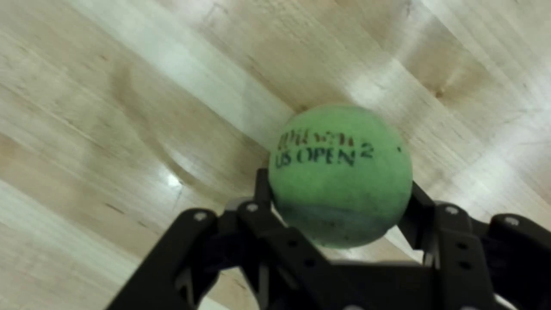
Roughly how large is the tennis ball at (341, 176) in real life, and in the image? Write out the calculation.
True size ≈ 5.8 cm
Endpoints: (268, 176), (412, 176)
Size in pixels = 412 - 268 = 144 px
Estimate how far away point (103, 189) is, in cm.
18.4
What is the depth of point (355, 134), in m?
0.118
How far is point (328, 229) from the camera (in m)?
0.121
